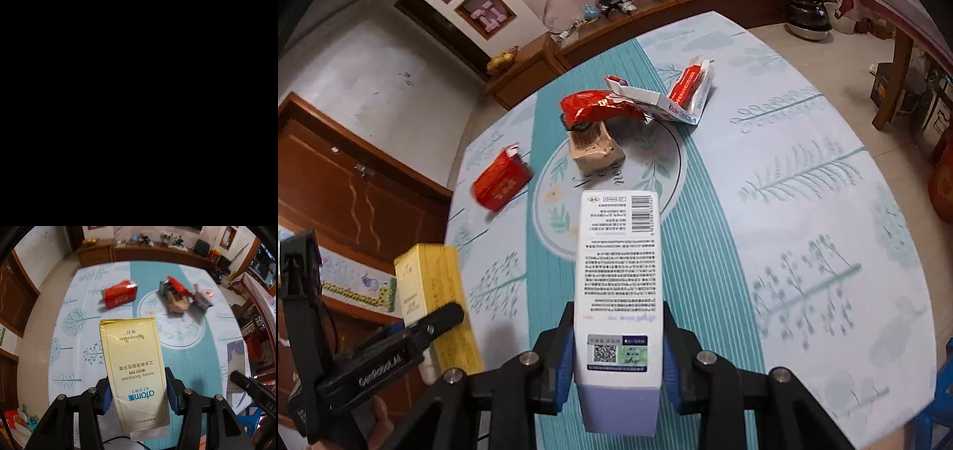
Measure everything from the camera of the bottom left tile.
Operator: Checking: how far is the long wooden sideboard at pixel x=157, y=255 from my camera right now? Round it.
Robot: 1.25 metres.
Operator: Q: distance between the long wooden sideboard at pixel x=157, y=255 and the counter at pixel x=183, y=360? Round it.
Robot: 1.61 metres.
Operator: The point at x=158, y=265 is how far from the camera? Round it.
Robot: 0.39 metres.
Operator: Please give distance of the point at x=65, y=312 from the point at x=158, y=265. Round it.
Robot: 0.41 metres.
